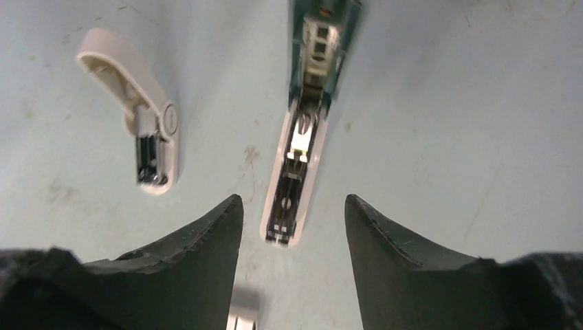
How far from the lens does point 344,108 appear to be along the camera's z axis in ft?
0.678

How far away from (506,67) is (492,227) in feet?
0.368

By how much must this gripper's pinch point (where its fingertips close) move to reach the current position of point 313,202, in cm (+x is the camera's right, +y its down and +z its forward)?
(1.5, 0.9, 6.5)

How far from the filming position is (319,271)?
0.720 feet

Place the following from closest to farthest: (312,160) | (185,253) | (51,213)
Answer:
(185,253)
(312,160)
(51,213)

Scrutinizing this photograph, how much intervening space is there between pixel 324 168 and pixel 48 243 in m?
0.219

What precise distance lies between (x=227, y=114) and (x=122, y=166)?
88 mm

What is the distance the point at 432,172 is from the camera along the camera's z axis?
20.9 centimetres

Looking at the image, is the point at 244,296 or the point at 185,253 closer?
the point at 185,253

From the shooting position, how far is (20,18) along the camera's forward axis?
0.209 m

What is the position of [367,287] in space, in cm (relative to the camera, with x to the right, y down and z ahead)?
(2.5, 4.2, 10.2)

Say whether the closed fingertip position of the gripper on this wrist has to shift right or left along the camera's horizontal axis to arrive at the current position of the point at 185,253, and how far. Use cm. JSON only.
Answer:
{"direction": "left", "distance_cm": 2.8}

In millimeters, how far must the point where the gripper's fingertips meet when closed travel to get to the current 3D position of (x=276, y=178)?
61

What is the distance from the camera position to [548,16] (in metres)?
0.195

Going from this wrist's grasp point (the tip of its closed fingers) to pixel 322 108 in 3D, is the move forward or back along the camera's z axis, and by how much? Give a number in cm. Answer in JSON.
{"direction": "forward", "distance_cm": 2.1}

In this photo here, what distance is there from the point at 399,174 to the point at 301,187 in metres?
0.074

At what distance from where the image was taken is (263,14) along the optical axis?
202 mm

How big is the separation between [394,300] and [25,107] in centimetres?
27.6

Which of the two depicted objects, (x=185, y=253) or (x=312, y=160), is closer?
(x=185, y=253)

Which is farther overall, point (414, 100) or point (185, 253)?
point (414, 100)

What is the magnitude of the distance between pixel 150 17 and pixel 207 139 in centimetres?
9.4

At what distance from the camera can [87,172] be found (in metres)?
0.219

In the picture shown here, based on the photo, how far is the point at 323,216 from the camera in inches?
8.47

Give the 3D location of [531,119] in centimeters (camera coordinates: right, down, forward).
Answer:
(16.4, -3.1, 20.2)

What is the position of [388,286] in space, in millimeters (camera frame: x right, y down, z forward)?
(25, 32, 79)

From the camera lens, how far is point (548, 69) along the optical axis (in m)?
0.198

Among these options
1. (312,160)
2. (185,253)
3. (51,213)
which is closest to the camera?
(185,253)
